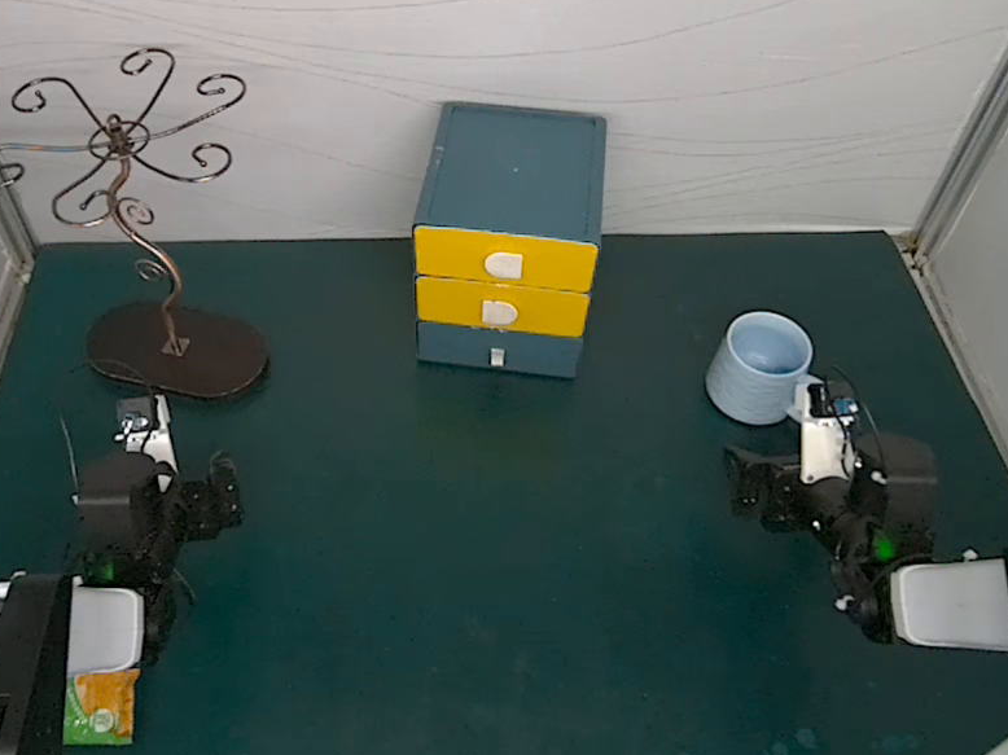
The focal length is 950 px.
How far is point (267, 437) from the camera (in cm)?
110.8
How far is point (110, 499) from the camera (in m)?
0.73
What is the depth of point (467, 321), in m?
1.05
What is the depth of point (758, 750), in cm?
83.7
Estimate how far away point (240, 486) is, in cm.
88.7
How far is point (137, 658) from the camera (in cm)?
67.8
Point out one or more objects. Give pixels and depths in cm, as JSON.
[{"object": "brown metal jewelry stand", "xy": [147, 345], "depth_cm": 110.7}]
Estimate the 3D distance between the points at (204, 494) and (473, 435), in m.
0.36
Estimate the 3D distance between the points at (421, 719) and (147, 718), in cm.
24.9
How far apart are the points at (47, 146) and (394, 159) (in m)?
0.43
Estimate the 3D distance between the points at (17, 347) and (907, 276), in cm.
111.1
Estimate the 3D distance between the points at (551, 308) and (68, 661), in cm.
61.8
